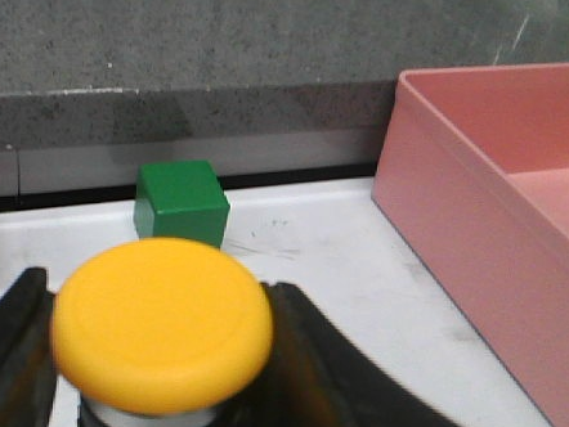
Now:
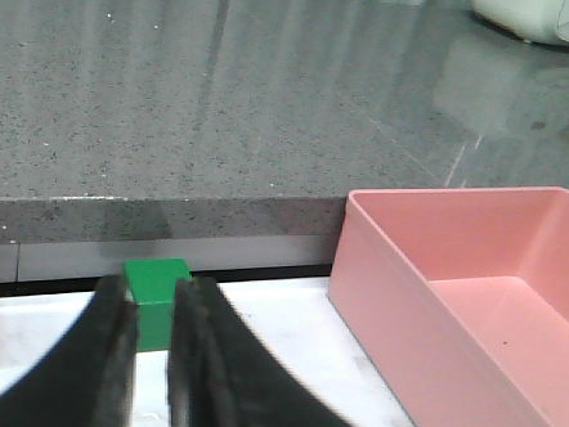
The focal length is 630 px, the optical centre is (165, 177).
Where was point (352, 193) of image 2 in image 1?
[403, 74]
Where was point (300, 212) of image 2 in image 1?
[342, 101]
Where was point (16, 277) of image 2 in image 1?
[18, 189]
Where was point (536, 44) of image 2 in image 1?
out of view
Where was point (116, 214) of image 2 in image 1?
[127, 110]
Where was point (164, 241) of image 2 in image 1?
[184, 141]
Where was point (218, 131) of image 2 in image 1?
[242, 12]
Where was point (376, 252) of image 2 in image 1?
[435, 142]
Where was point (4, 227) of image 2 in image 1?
out of view
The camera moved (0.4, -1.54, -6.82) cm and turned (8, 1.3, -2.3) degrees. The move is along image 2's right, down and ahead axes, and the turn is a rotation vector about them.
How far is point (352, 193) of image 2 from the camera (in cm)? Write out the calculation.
Match in image 1: (403, 74)
Lens distortion: small
Corrected for the turn = (403, 74) rotated by (-8, -1.3, 2.3) degrees = (386, 172)
Parallax in x = 386 − 352 = 34 px
Pixels from centre = 386 − 165 = 221 px
Depth = (focal length × move right − pixels from centre × move ahead) ÷ parallax = (630 × 0.4 − 221 × (-6.82)) ÷ 34 = (252 − (-1507.22)) ÷ 34 = 1759.22 ÷ 34 = 51.7 cm
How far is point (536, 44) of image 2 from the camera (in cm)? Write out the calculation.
Match in image 1: out of view, so can't triangulate
Estimated depth ≈ 105.6 cm
